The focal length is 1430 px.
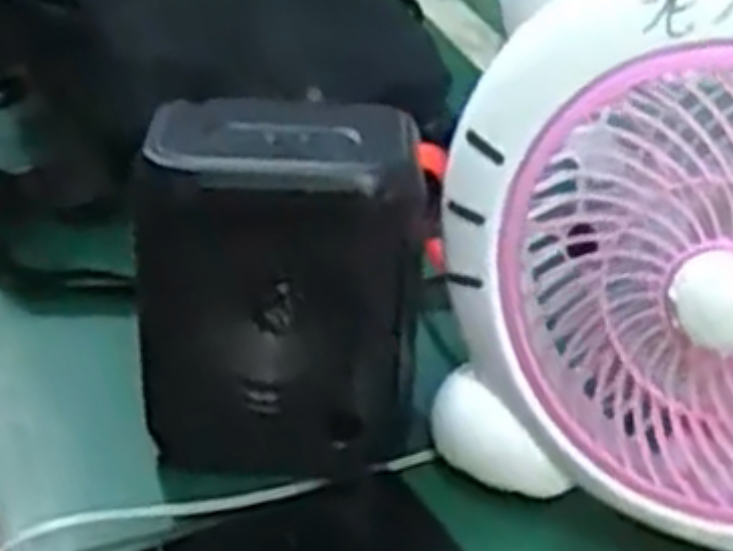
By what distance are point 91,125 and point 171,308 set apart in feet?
0.764

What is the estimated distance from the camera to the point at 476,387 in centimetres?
60.3

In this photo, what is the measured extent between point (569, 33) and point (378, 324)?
145mm

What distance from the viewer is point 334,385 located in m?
0.606

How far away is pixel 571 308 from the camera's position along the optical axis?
56.6cm

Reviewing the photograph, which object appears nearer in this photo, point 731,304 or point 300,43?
point 731,304

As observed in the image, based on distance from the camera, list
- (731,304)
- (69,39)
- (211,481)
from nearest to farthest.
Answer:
(731,304) → (211,481) → (69,39)

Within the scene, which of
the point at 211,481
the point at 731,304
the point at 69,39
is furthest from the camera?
the point at 69,39

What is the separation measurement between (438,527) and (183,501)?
10.7 cm

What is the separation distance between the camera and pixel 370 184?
1.842 feet

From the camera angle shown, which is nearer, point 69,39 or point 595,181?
point 595,181

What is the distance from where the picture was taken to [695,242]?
0.522m

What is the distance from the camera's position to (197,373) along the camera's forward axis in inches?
23.49

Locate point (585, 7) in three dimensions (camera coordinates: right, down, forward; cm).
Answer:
(8.2, -10.1, 53.4)

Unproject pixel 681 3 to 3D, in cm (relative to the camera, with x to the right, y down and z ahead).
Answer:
(11.3, -9.7, 50.6)

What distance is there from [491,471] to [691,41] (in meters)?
0.210

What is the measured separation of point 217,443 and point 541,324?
0.484 feet

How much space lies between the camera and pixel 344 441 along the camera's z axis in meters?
0.616

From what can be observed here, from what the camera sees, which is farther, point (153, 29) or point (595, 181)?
point (153, 29)

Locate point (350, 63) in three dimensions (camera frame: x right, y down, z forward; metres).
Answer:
(-0.009, -0.118, 0.796)

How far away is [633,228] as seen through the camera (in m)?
0.534

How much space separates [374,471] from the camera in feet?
2.037
